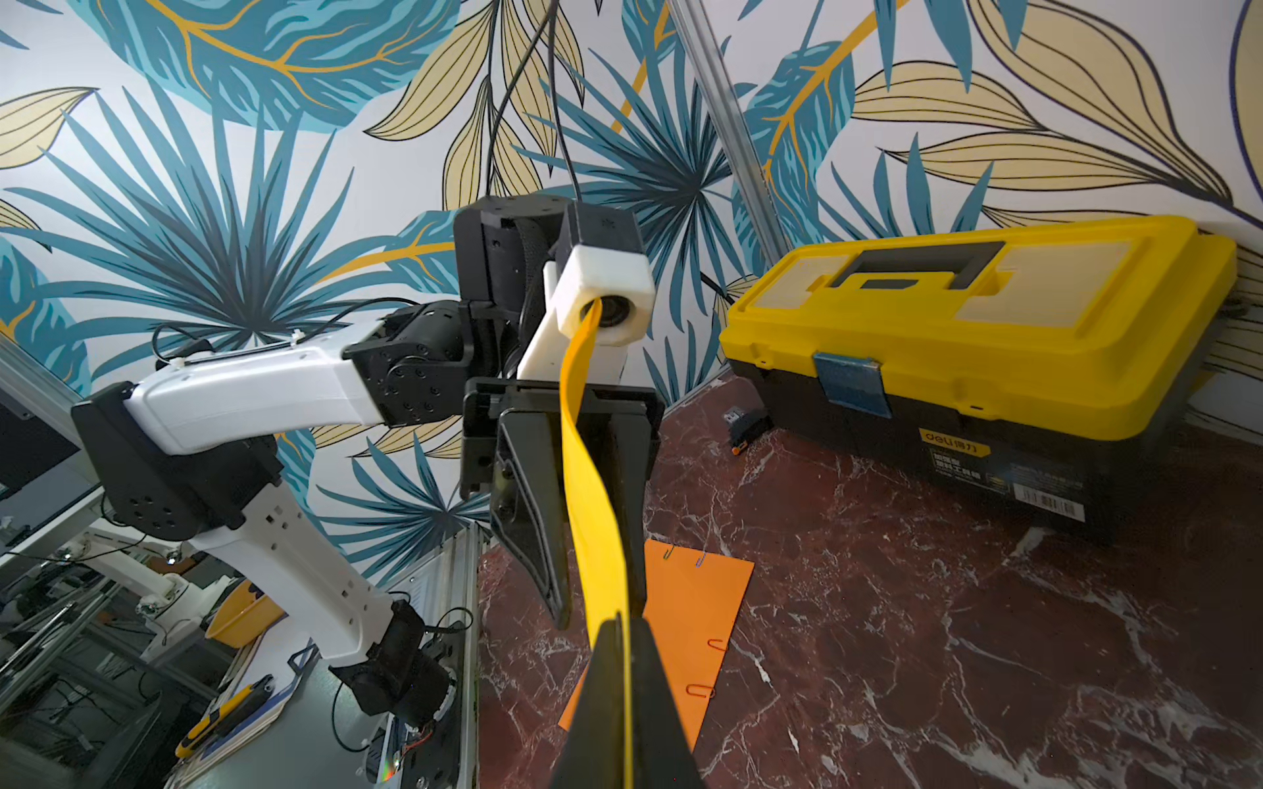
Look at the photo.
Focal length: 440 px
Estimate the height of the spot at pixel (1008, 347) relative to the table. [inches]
7.2 inches.
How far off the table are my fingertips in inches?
13.1 inches.
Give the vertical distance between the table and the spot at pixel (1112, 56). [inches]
10.7 inches.
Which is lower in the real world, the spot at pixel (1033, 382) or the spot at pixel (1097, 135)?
The spot at pixel (1033, 382).
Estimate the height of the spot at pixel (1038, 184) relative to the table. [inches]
7.4 inches.
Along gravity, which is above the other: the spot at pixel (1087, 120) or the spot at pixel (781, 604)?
The spot at pixel (1087, 120).
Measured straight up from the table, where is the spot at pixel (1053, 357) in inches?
7.1 inches.
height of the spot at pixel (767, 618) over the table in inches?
0.0 inches.
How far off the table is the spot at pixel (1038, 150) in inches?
8.5 inches.
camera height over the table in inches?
16.3 inches.
